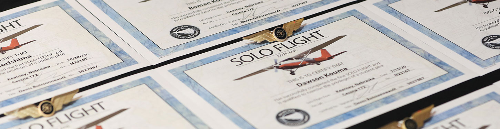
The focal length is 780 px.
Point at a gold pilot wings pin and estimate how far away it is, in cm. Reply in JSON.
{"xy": [44, 106], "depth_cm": 76.4}
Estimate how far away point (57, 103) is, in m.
0.776
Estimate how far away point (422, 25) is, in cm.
91.5
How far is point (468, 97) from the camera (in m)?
0.788
